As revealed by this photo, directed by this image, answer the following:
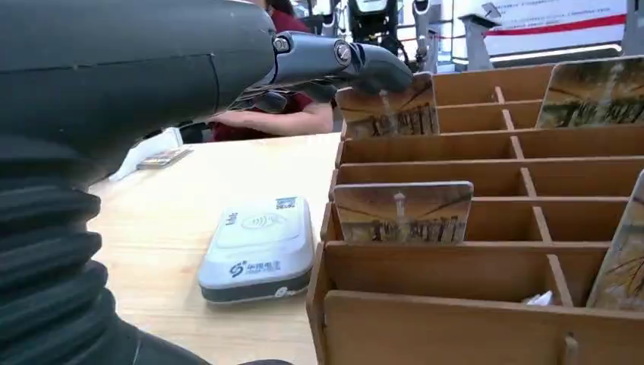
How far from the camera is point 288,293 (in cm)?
23.8

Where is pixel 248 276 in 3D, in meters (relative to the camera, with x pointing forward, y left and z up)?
(0.234, 0.057, -0.066)

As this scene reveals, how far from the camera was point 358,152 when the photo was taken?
0.694 ft

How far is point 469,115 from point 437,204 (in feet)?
0.345

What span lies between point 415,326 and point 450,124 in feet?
0.440

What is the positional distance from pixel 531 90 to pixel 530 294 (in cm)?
14.1

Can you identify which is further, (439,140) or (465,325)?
(439,140)

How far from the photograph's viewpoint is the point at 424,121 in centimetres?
19.6

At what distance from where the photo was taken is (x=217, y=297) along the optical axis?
0.235 metres

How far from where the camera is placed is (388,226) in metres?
0.147

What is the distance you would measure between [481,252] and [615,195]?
0.083 m

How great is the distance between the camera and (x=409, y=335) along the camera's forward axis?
0.140 metres

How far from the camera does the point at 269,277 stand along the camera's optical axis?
233 millimetres

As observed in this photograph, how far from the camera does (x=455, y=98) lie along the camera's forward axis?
234mm

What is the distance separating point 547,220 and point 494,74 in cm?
11.7

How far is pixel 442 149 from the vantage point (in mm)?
200

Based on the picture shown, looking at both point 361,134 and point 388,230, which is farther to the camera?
point 361,134

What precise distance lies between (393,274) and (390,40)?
231.0 centimetres

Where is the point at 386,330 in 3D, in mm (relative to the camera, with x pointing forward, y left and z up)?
(142, -26, -64)

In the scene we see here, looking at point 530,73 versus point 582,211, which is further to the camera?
point 530,73

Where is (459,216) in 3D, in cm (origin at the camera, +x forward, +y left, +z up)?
(13.6, -5.5, -1.3)
